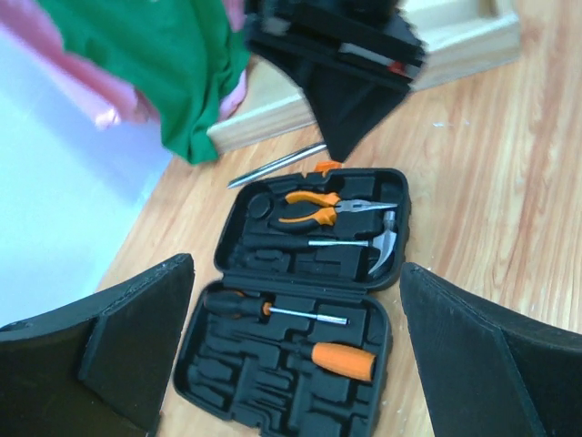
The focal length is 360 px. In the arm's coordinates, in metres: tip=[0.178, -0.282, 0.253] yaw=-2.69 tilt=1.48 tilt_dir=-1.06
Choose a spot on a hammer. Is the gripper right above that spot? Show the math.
Hammer: at (385, 241)
Going straight down, the gripper lands at: (435, 370)
Gap right in the image ≈ -0.021 m
Gap up in the image ≈ 0.124 m
Image right, in the arm's axes = (cos(yaw), sin(yaw)) = (cos(-2.69), sin(-2.69)) = (-0.900, -0.436)
Image up, in the arm's axes = (-sin(yaw), cos(yaw)) = (0.436, -0.900)
Move = gap right × image right + gap up × image up = -0.021 × (-0.900, -0.436) + 0.124 × (0.436, -0.900) = (0.073, -0.102) m
New position = tip + move = (0.178, -0.282) + (0.073, -0.102) = (0.251, -0.384) m
Distance to move = √(0.073² + (-0.102)²) = 0.125 m
Lined up (within 0.02 m)? 0.125 ≥ 0.02, so no
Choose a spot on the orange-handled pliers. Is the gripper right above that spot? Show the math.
Orange-handled pliers: at (326, 216)
Going straight down, the gripper lands at: (435, 370)
Gap right in the image ≈ -0.088 m
Gap up in the image ≈ 0.175 m
Image right, in the arm's axes = (cos(yaw), sin(yaw)) = (cos(-2.69), sin(-2.69)) = (-0.900, -0.436)
Image up, in the arm's axes = (-sin(yaw), cos(yaw)) = (0.436, -0.900)
Move = gap right × image right + gap up × image up = -0.088 × (-0.900, -0.436) + 0.175 × (0.436, -0.900) = (0.155, -0.119) m
New position = tip + move = (0.178, -0.282) + (0.155, -0.119) = (0.333, -0.401) m
Distance to move = √(0.155² + (-0.119)²) = 0.195 m
Lined up (within 0.02 m)? 0.195 ≥ 0.02, so no
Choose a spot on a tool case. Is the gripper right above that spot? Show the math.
Tool case: at (243, 369)
Going straight down, the gripper lands at: (435, 370)
Gap right in the image ≈ -0.202 m
Gap up in the image ≈ 0.014 m
Image right, in the arm's axes = (cos(yaw), sin(yaw)) = (cos(-2.69), sin(-2.69)) = (-0.900, -0.436)
Image up, in the arm's axes = (-sin(yaw), cos(yaw)) = (0.436, -0.900)
Move = gap right × image right + gap up × image up = -0.202 × (-0.900, -0.436) + 0.014 × (0.436, -0.900) = (0.188, 0.075) m
New position = tip + move = (0.178, -0.282) + (0.188, 0.075) = (0.366, -0.207) m
Distance to move = √(0.188² + 0.075²) = 0.202 m
Lined up (within 0.02 m)? 0.202 ≥ 0.02, so no
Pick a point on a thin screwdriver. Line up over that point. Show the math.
Thin screwdriver: at (231, 304)
Going straight down, the gripper lands at: (435, 370)
Gap right in the image ≈ -0.213 m
Gap up in the image ≈ 0.084 m
Image right, in the arm's axes = (cos(yaw), sin(yaw)) = (cos(-2.69), sin(-2.69)) = (-0.900, -0.436)
Image up, in the arm's axes = (-sin(yaw), cos(yaw)) = (0.436, -0.900)
Move = gap right × image right + gap up × image up = -0.213 × (-0.900, -0.436) + 0.084 × (0.436, -0.900) = (0.228, 0.017) m
New position = tip + move = (0.178, -0.282) + (0.228, 0.017) = (0.406, -0.265) m
Distance to move = √(0.228² + 0.017²) = 0.229 m
Lined up before moving (within 0.02 m)? 0.229 ≥ 0.02, so no
